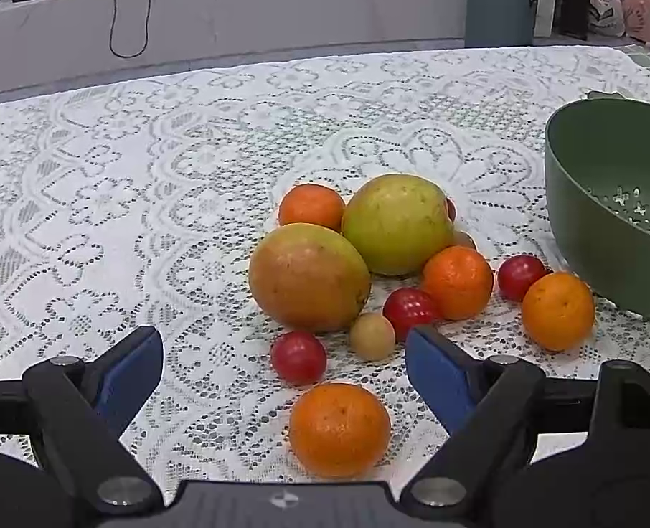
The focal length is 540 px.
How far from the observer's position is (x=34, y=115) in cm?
55.2

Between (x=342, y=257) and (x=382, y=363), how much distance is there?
2.54 inches

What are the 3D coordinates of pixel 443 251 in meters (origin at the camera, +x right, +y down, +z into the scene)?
(0.072, -0.007, 0.322)

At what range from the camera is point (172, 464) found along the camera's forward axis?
252mm

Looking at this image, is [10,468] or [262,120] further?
[262,120]

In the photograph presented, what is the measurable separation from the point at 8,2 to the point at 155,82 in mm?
1436

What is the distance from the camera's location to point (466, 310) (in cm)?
31.1

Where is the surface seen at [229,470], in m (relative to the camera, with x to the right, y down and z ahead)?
(-0.045, 0.104, 0.250)

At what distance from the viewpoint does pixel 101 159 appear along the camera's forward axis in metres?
0.472

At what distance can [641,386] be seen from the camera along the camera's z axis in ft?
0.284

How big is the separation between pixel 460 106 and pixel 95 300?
408 mm

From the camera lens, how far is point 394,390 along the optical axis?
289 millimetres

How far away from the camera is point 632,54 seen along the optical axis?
69.0cm

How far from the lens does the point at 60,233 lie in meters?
0.390

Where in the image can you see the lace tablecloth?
[109, 188]

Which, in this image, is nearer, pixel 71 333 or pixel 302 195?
pixel 71 333

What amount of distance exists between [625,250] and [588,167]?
15.1 cm

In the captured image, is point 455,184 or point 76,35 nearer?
point 455,184
